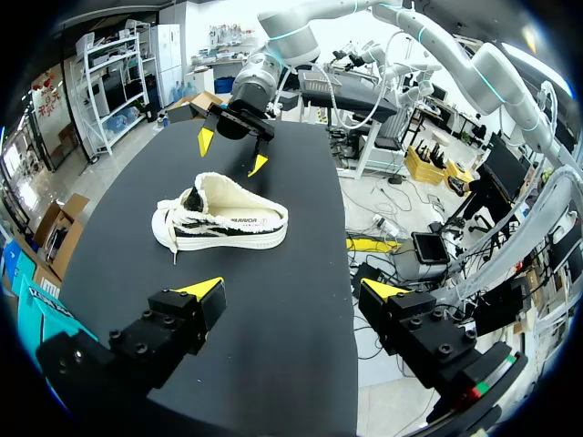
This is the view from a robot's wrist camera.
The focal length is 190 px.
| camera-to-point x=373, y=186 distance | 168.7 cm |
| point x=188, y=285 range from camera | 27.1 cm |
| proximity winner point x=172, y=275 vs point x=185, y=71 | point x=172, y=275 |
| lens-to-point x=404, y=208 distance | 154.7 cm |
| d(point x=185, y=71, point x=345, y=352) | 491.1 cm |
| range to point x=264, y=343 | 23.1 cm |
| point x=345, y=352 distance to camera | 22.8 cm |
